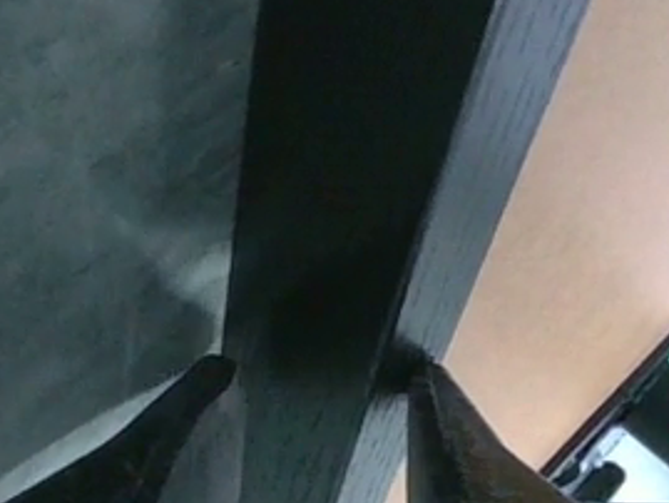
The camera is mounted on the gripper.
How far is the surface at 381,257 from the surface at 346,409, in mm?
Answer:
Close to 31 millimeters.
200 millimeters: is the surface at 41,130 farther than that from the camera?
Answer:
no
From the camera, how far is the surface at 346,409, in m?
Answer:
Roughly 0.139 meters from the viewpoint.
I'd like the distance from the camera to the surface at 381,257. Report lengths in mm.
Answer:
About 116 millimeters.
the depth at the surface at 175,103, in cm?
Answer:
I'd say 10.6 centimeters.
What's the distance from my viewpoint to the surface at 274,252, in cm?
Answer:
I'd say 13.0 centimeters.
